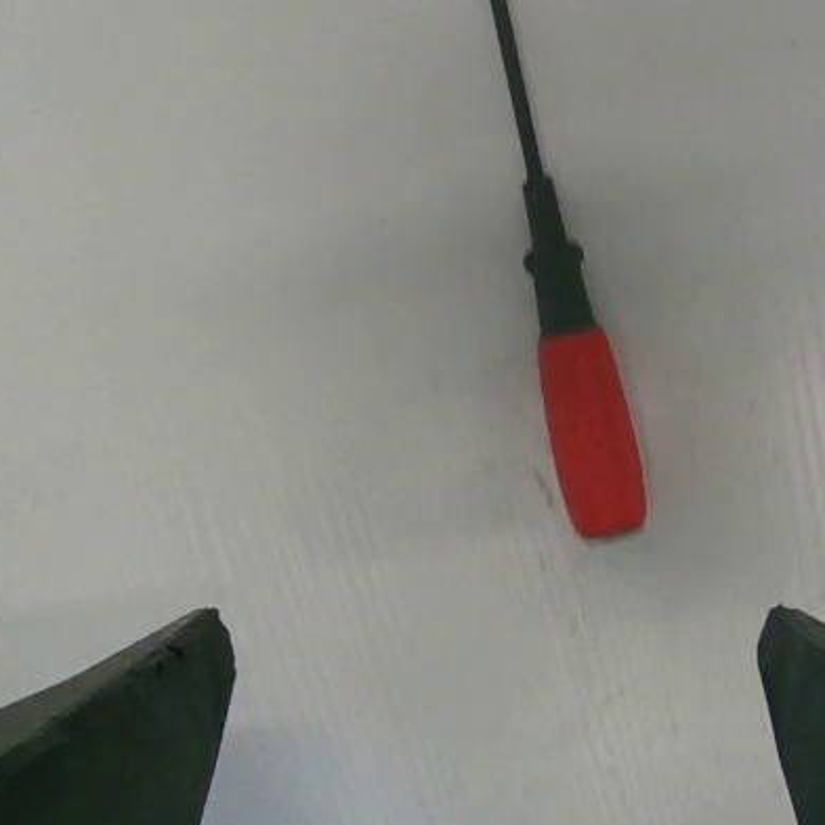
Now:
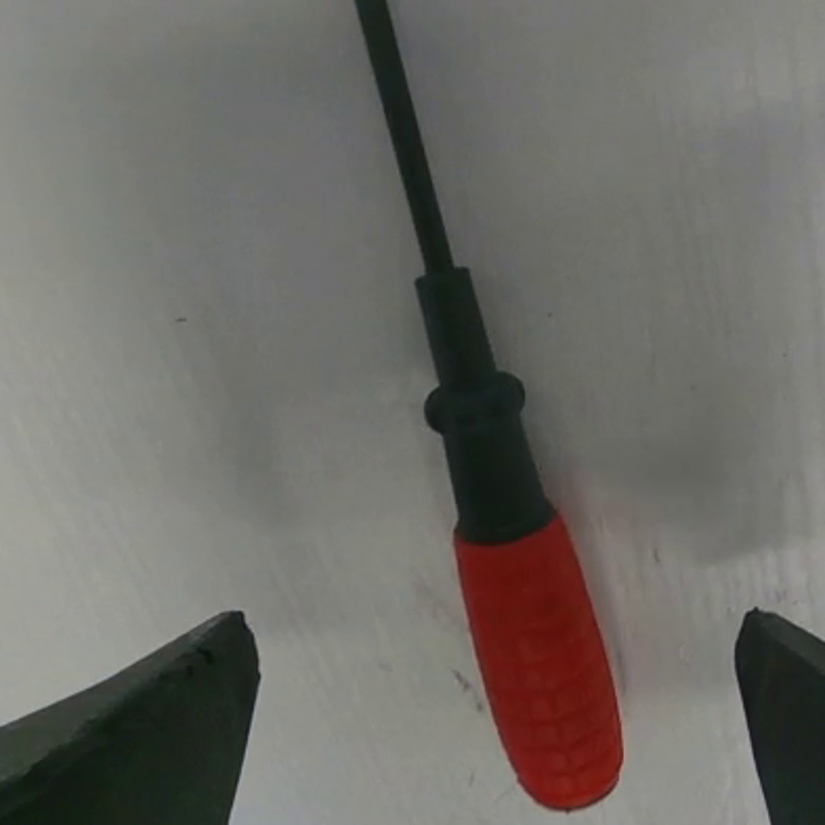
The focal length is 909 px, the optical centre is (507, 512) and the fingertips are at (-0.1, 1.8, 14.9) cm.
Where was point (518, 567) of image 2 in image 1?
[577, 353]
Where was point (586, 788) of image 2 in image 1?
[621, 518]
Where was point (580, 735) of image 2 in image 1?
[616, 478]
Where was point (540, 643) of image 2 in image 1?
[590, 404]
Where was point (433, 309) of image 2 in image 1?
[530, 202]
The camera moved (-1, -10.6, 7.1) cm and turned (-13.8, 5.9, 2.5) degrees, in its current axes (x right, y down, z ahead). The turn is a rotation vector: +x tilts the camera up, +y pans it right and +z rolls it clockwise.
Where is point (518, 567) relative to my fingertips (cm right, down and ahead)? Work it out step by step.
Same point in image 1: (577, 353)
Lens distortion: small
Without the rotation = (577, 353) rotated by (13.8, -5.9, -2.5) degrees = (472, 112)
Disparity in y = 112 - 567 = -455 px
Pixels from centre = 112 - 512 = -400 px
Depth = (focal length * move down - pixels from centre * move ahead) / disparity = (909 * (-10.6) - (-400) * 7.1) / (-455) = (-9635.4 - (-2840)) / (-455) = -6795.4 / (-455) = 14.9 cm
Right of the camera = (x - centre x) * depth / focal length = (518 - 507) * 14.9 / 909 = 0.2 cm
Down from the camera = (y - centre y) * depth / focal length = (567 - 512) * 14.9 / 909 = 0.9 cm
Offset = (right, down, depth) - fingertips = (0.2, 0.9, 14.9) - (-0.1, 1.8, 14.9) = (0.3, -0.9, 0.0) cm
Is that point where the fingertips would close? maybe
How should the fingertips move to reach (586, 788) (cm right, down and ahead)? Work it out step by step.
Same point in image 1: (621, 518)
Lens distortion: small
Without the rotation = (621, 518) rotated by (13.8, -5.9, -2.5) degrees = (524, 293)
Disparity in y = 293 - 788 = -495 px
Pixels from centre = 293 - 512 = -219 px
Depth = (focal length * move down - pixels from centre * move ahead) / disparity = (909 * (-10.6) - (-219) * 7.1) / (-495) = (-9635.4 - (-1554.9)) / (-495) = -8080.5 / (-495) = 16.3 cm
Right of the camera = (x - centre x) * depth / focal length = (586 - 507) * 16.3 / 909 = 1.4 cm
Down from the camera = (y - centre y) * depth / focal length = (788 - 512) * 16.3 / 909 = 4.9 cm
Offset = (right, down, depth) - fingertips = (1.4, 4.9, 16.3) - (-0.1, 1.8, 14.9) = (1.5, 3.1, 1.4) cm
Is that point where the fingertips would close? no
